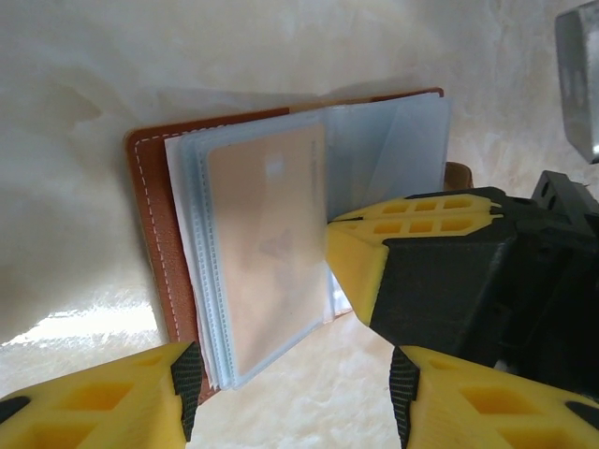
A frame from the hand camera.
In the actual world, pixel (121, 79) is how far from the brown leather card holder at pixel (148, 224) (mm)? 41 mm
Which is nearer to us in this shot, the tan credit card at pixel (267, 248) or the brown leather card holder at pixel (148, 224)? the brown leather card holder
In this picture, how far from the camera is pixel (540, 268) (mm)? 106 mm
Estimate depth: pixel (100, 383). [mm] 71 mm
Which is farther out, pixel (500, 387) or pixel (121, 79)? pixel (121, 79)
